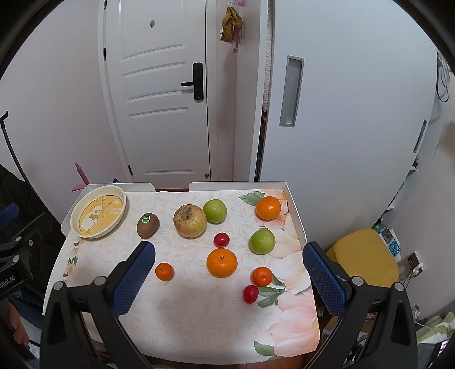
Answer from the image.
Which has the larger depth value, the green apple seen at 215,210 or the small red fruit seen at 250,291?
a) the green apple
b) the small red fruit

a

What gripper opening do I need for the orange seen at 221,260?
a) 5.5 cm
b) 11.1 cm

a

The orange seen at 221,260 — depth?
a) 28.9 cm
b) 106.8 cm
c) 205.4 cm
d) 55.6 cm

a

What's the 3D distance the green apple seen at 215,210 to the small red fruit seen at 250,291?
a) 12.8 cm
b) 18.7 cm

b

